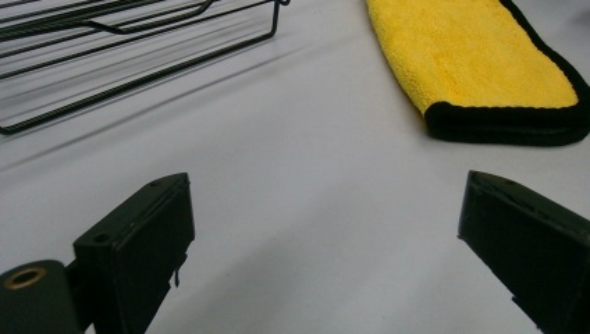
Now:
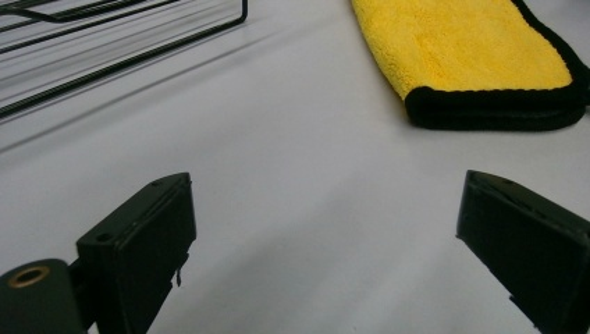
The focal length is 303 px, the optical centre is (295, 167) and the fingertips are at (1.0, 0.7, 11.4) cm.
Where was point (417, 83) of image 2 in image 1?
[437, 98]
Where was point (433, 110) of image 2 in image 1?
[451, 124]
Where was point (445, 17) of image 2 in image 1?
[460, 38]
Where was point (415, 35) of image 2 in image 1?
[432, 54]
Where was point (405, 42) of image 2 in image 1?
[423, 60]
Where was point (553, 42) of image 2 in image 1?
[559, 65]
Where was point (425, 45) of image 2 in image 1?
[441, 63]
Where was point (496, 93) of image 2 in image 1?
[508, 110]
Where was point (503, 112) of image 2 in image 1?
[514, 127]
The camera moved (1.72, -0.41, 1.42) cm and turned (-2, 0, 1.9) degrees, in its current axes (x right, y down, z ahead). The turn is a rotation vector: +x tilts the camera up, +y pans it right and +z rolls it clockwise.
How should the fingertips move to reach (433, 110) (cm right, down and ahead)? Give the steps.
Same point in image 1: (451, 124)
Lens distortion: small
Corrected for the turn = (451, 124) rotated by (2, 0, -1.9) degrees = (450, 108)
Shift in x = 450 - 433 = 17 px
Pixels from centre = 450 - 295 = 155 px
Depth = (focal length * move right - pixels from centre * move ahead) / shift = (303 * 1.72 - 155 * 1.42) / 17 = (521.16 - 220.1) / 17 = 301.06 / 17 = 17.7 cm
Right of the camera = (x - centre x) * depth / focal length = (433 - 295) * 17.7 / 303 = 8.1 cm
Down from the camera = (y - centre y) * depth / focal length = (110 - 167) * 17.7 / 303 = -3.3 cm
Offset = (right, down, depth) - fingertips = (8.1, -3.3, 17.7) - (1.0, 0.7, 11.4) = (7.1, -4.0, 6.3) cm
Between the fingers? no
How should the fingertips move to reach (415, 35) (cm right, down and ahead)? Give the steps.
Same point in image 1: (432, 54)
Lens distortion: small
Corrected for the turn = (432, 54) rotated by (2, 0, -1.9) degrees = (430, 37)
Shift in x = 430 - 415 = 15 px
Pixels from centre = 430 - 295 = 135 px
Depth = (focal length * move right - pixels from centre * move ahead) / shift = (303 * 1.72 - 135 * 1.42) / 15 = (521.16 - 191.7) / 15 = 329.46 / 15 = 22.0 cm
Right of the camera = (x - centre x) * depth / focal length = (415 - 295) * 22.0 / 303 = 8.7 cm
Down from the camera = (y - centre y) * depth / focal length = (35 - 167) * 22.0 / 303 = -9.6 cm
Offset = (right, down, depth) - fingertips = (8.7, -9.6, 22.0) - (1.0, 0.7, 11.4) = (7.7, -10.3, 10.6) cm
Between the fingers? no
